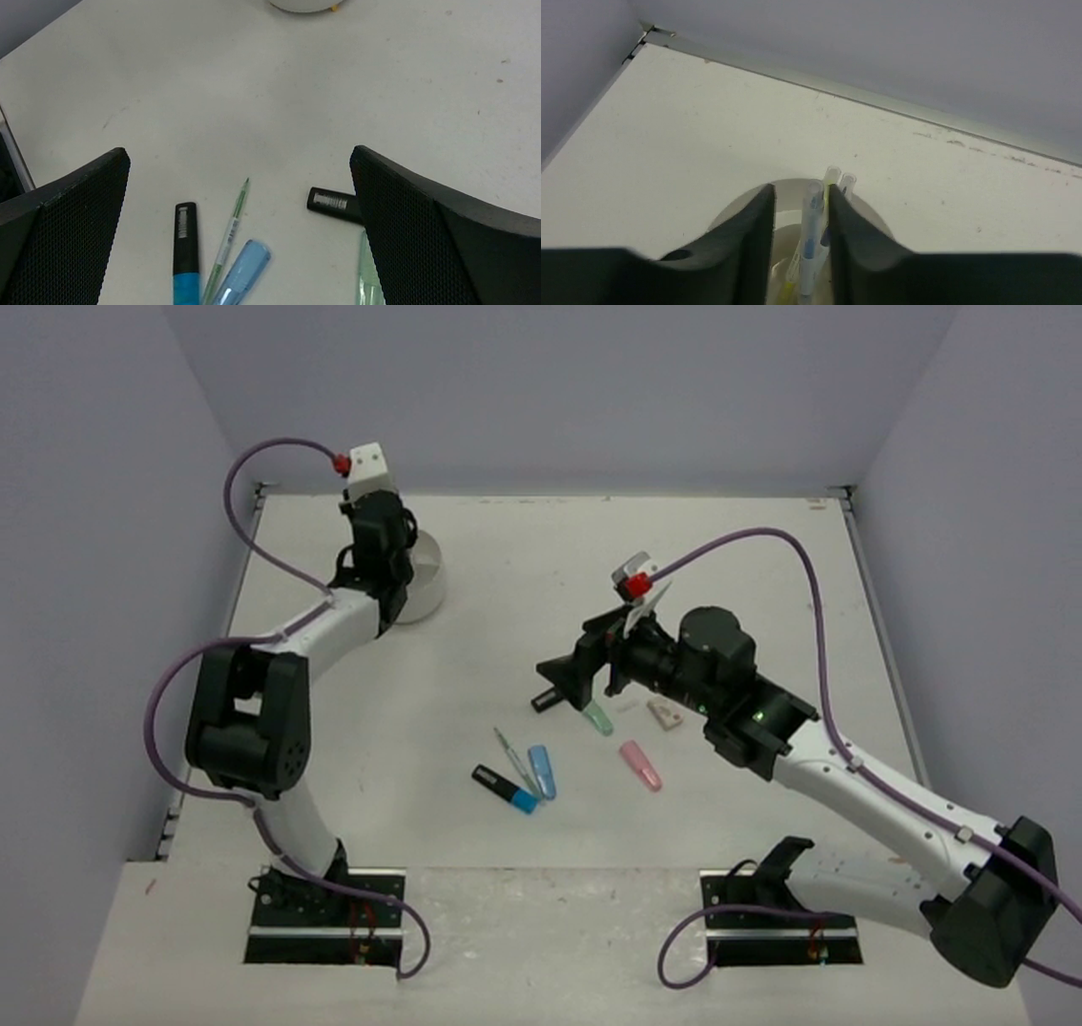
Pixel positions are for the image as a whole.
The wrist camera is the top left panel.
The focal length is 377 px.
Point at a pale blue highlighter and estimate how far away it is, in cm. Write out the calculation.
Location: (240, 280)
Edge pixels: (225, 277), (248, 290)
Size in the image = √((248 − 225)² + (290 − 277)²) = 26 px
Real size ≈ 2.5 cm
Distance from the camera = focal length × real size ÷ size in the image = 377 × 2.5 ÷ 26 = 36.2 cm
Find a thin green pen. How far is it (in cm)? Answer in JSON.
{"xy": [228, 245], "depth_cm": 38.4}
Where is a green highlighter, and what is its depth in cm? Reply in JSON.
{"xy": [367, 283], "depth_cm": 33.4}
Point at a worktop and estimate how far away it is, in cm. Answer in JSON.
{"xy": [169, 58], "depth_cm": 53.7}
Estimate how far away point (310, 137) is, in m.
0.427
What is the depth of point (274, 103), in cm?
45.9
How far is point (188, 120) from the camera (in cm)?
47.6
